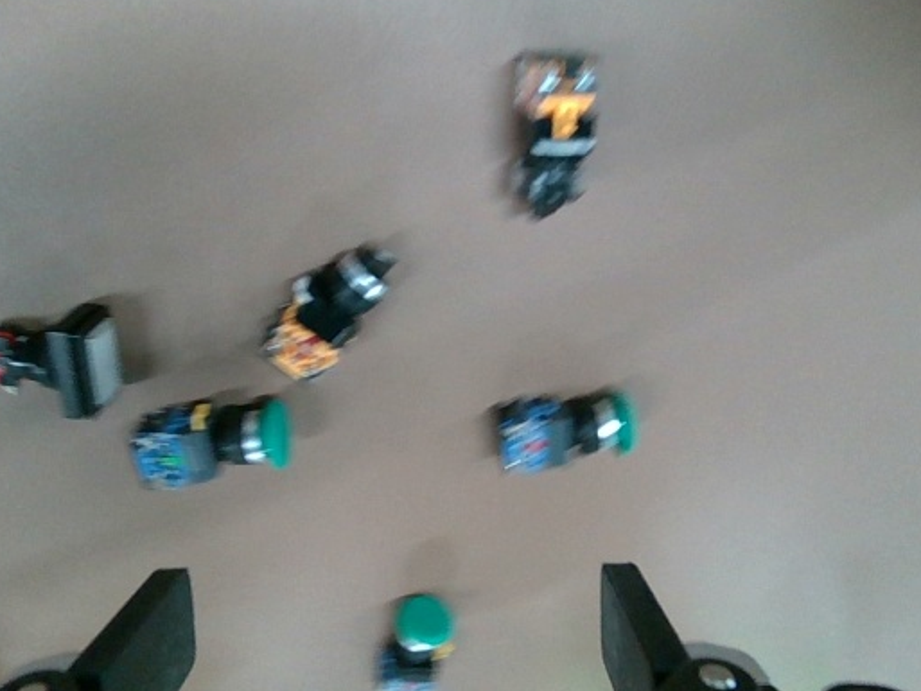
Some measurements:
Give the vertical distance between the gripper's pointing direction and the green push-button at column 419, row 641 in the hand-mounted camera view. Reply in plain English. 179 millimeters down in the tool frame.
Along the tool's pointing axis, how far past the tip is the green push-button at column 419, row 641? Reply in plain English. 268 millimeters more.
